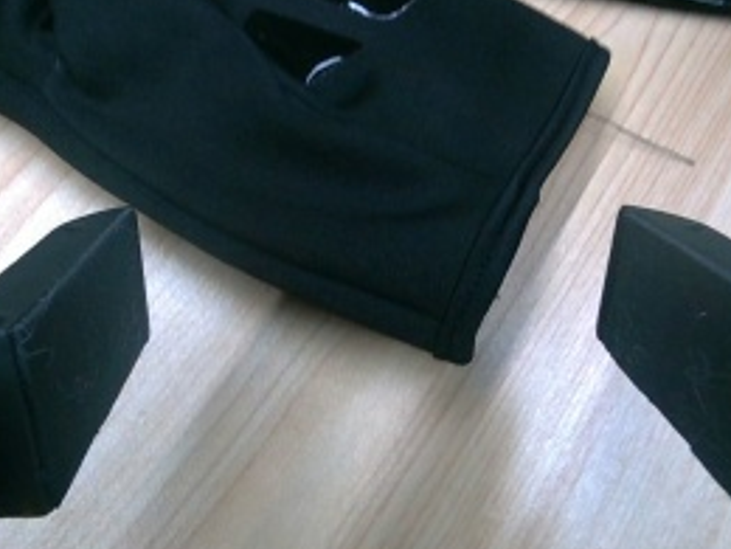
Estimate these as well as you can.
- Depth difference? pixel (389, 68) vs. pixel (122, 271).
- It's 4.1 centimeters farther away.
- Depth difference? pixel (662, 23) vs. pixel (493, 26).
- It's 3.0 centimeters farther away.
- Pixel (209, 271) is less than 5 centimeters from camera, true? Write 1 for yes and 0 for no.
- 0
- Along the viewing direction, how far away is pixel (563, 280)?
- Roughly 13.6 centimeters from the viewpoint.
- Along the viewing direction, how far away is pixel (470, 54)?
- Around 13.8 centimeters.
